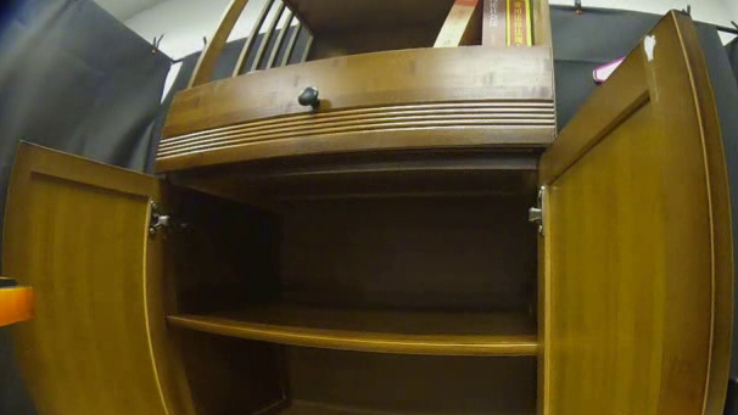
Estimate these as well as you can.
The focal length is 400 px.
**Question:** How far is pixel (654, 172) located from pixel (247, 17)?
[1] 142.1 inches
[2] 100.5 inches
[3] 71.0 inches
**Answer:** 3

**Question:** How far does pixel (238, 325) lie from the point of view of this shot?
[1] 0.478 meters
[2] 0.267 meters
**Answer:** 1

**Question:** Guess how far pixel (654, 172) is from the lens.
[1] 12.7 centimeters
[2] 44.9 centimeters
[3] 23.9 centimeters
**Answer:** 1

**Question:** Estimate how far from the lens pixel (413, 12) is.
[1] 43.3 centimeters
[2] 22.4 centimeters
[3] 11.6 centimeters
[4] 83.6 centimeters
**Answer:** 4

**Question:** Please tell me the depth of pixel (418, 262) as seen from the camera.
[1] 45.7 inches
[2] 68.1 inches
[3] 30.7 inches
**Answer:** 3

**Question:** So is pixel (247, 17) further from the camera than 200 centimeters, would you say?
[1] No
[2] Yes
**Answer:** 1

